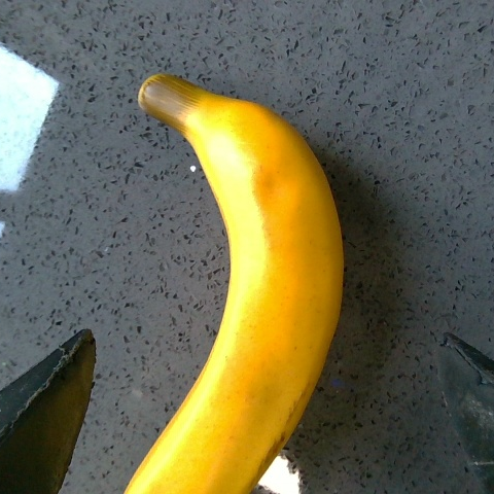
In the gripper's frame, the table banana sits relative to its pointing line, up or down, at four centimetres down.
